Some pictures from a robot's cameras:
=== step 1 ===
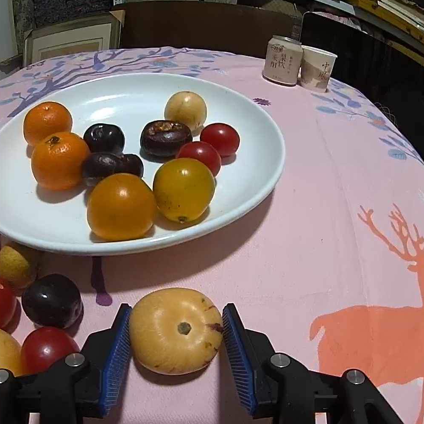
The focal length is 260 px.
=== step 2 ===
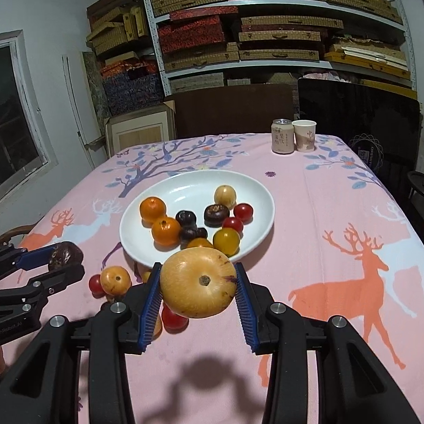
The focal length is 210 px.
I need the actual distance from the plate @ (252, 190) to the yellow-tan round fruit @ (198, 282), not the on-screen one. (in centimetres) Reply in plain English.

About 30 centimetres, straight-line.

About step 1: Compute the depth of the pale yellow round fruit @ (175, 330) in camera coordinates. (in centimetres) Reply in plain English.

Approximately 10 centimetres.

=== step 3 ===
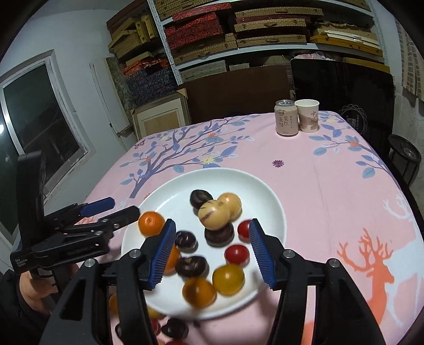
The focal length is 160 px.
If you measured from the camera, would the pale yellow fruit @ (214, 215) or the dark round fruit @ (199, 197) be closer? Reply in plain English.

The pale yellow fruit is in front.

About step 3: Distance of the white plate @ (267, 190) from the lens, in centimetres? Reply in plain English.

Close to 24 centimetres.

